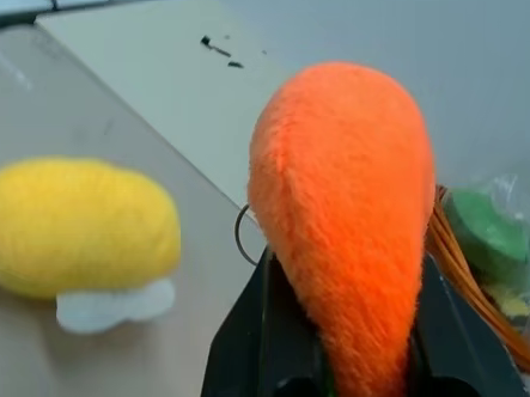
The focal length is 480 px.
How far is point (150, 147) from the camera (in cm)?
35.0
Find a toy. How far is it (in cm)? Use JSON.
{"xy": [62, 228], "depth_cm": 19.3}
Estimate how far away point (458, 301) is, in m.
0.069
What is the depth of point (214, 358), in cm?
6.3
